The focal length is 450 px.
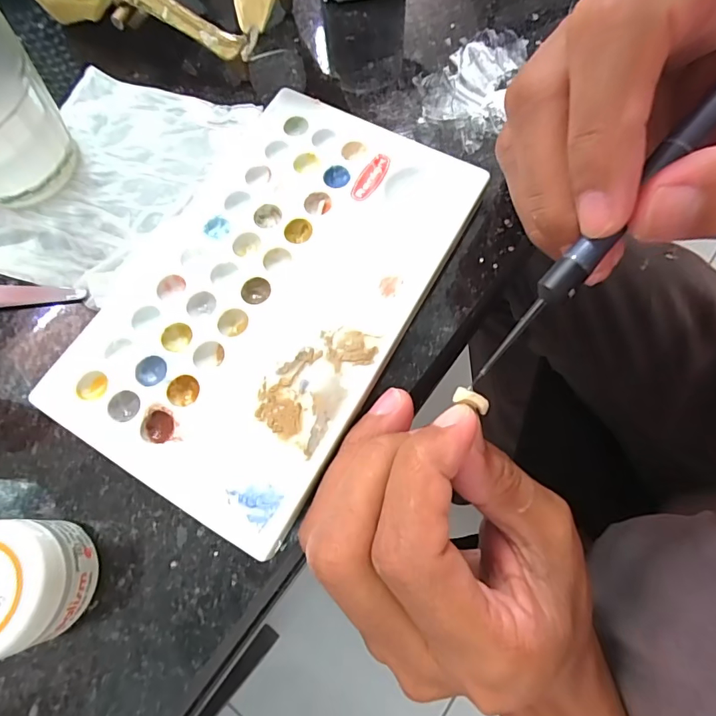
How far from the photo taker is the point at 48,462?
5.89 inches

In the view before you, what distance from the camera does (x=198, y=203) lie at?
0.18 m

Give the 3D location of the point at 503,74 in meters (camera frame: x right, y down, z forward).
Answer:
(0.064, -0.125, 0.199)

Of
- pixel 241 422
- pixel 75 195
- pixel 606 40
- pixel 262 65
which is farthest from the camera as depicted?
pixel 262 65

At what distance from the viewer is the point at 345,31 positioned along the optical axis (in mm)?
212

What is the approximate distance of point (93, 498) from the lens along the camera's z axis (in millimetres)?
145

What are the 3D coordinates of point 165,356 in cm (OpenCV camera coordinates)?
(-6.4, -0.1, 14.9)

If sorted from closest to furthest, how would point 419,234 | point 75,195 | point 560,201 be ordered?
point 560,201, point 419,234, point 75,195

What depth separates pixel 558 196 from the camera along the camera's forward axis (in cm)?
11.7

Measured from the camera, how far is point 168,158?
0.622ft

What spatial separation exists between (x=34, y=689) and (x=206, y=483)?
0.07 metres

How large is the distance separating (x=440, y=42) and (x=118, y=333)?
19.0 centimetres

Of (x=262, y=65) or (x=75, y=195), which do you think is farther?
(x=262, y=65)

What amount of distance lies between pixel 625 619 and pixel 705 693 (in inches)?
2.14

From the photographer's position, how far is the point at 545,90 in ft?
0.36

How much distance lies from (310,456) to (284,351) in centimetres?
3.5

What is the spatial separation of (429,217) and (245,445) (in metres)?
0.10

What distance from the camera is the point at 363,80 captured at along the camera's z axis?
20.2 centimetres

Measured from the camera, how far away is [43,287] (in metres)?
0.17

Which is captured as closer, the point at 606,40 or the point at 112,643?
the point at 606,40

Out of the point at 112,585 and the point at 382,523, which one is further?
the point at 112,585

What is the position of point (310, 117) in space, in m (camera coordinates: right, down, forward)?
(-0.019, -0.097, 0.181)

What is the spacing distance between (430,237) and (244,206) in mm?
70
